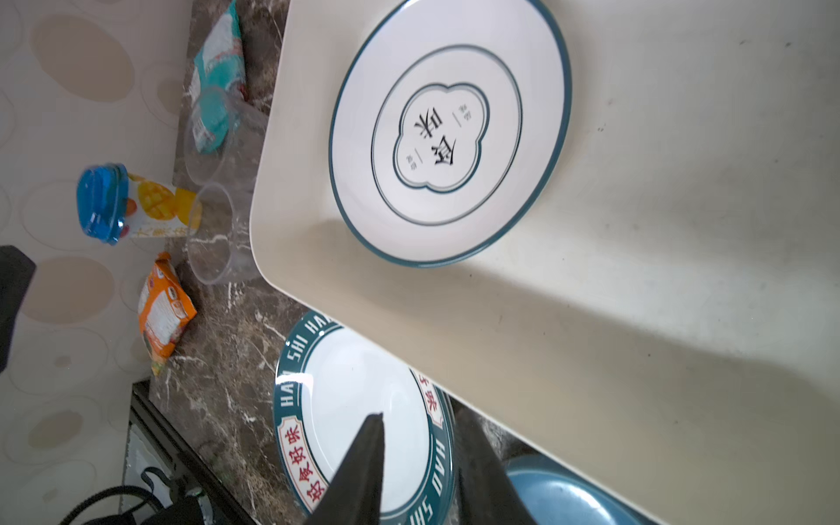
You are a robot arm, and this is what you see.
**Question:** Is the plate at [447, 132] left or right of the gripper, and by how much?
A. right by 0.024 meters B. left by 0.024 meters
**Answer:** A

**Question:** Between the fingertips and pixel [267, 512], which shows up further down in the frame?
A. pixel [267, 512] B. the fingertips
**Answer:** A

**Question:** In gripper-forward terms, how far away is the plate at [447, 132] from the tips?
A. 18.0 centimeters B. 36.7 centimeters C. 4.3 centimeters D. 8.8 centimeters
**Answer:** A

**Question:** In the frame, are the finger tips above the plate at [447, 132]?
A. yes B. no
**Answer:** B

